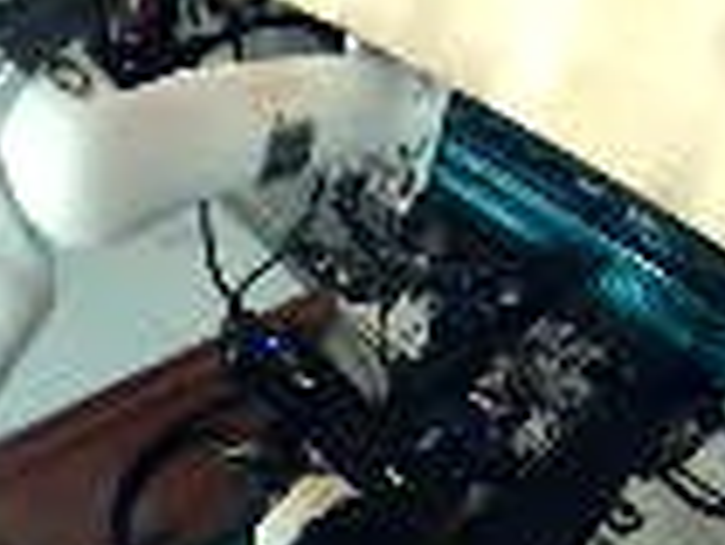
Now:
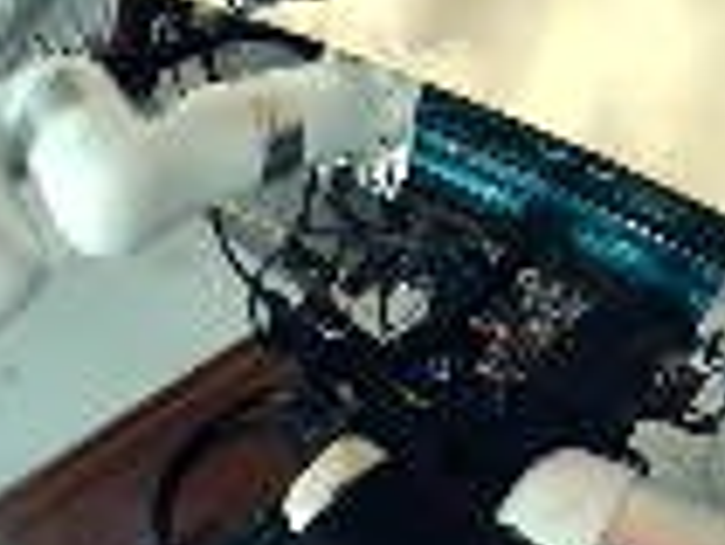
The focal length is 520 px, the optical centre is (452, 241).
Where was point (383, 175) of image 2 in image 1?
[397, 187]
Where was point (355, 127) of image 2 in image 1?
[371, 131]
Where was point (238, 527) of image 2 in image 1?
[200, 538]
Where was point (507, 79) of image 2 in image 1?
[547, 97]
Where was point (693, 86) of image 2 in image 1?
out of view
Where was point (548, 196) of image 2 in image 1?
[580, 232]
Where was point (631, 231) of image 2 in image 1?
[665, 283]
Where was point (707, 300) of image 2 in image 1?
out of view
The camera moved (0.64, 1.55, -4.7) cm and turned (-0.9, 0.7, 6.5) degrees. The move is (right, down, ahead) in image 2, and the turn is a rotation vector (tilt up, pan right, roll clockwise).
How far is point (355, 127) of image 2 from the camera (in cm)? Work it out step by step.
Match in image 1: (371, 131)
Lens distortion: small
Corrected for the turn = (371, 131) rotated by (0.9, -0.7, -6.5) degrees = (352, 133)
Disparity in y = 133 - 127 = 6 px, too small to triangulate
Estimated depth: about 47.7 cm
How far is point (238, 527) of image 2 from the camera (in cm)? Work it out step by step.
Match in image 1: (200, 538)
Lens distortion: too large to triangulate
Estimated depth: about 58.8 cm
